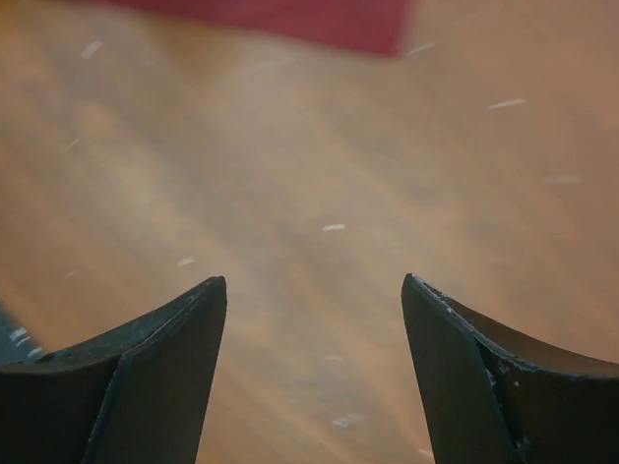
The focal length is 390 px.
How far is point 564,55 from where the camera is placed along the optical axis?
358mm

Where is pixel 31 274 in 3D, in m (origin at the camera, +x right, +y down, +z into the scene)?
(-0.263, 0.041, 0.367)

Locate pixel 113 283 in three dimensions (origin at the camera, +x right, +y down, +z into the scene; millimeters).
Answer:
(-185, 49, 367)

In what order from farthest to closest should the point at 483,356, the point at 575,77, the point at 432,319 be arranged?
the point at 575,77, the point at 432,319, the point at 483,356

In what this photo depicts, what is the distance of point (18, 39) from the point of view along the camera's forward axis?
36.5cm

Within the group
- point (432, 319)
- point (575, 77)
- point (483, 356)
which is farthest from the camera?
point (575, 77)

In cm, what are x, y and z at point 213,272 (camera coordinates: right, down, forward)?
(-9.1, 3.8, 36.5)

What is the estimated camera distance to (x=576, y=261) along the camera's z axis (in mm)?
361

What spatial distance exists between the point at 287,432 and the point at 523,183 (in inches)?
12.83

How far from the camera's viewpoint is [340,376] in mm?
365

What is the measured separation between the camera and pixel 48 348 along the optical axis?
0.368 m

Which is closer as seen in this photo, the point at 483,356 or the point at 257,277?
the point at 483,356

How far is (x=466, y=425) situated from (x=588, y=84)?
400mm

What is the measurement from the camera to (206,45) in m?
0.363

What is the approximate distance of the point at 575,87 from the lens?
1.176 feet

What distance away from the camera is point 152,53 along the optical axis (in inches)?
14.30

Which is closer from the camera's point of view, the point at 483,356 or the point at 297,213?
the point at 483,356

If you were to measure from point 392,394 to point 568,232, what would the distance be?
22.9 centimetres

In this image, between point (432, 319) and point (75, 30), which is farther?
point (75, 30)

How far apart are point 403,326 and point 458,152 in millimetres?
172

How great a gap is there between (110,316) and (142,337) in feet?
1.058

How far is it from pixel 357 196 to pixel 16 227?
0.324 m

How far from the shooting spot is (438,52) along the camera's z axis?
0.360 metres
